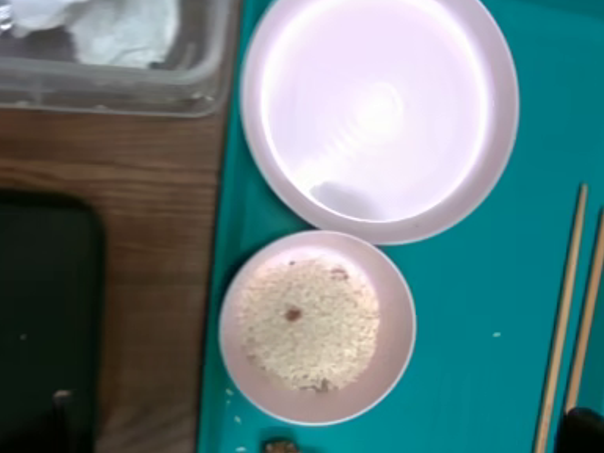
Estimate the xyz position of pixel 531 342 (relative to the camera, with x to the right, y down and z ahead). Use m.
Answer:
(0.174, 0.088, 0.377)

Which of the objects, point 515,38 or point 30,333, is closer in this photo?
point 30,333

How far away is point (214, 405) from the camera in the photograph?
1.115 feet

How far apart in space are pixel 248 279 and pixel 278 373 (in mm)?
66

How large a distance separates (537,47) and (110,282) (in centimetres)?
34.2

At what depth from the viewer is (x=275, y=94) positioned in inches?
13.24

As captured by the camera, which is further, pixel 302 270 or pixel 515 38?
pixel 515 38

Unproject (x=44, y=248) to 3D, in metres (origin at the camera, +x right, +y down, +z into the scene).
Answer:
(-0.161, 0.014, 0.323)

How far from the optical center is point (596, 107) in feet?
1.243

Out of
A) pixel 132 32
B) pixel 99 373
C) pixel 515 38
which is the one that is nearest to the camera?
pixel 132 32

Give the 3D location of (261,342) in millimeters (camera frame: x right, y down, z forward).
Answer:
(-26, 75, 329)

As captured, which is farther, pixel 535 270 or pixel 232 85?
pixel 535 270

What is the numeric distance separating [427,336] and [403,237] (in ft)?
0.259

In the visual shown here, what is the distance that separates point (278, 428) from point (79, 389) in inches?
5.30

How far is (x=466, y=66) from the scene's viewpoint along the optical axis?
1.164 feet

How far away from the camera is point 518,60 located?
36.8 cm

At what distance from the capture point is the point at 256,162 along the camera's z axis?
32.1cm

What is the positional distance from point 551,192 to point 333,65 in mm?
187

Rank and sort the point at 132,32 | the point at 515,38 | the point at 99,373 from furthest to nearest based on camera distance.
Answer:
the point at 515,38 > the point at 99,373 > the point at 132,32

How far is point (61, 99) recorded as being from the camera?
12.66 inches

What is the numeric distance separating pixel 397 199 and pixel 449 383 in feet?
0.465

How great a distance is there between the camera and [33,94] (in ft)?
1.050

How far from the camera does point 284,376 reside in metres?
0.331
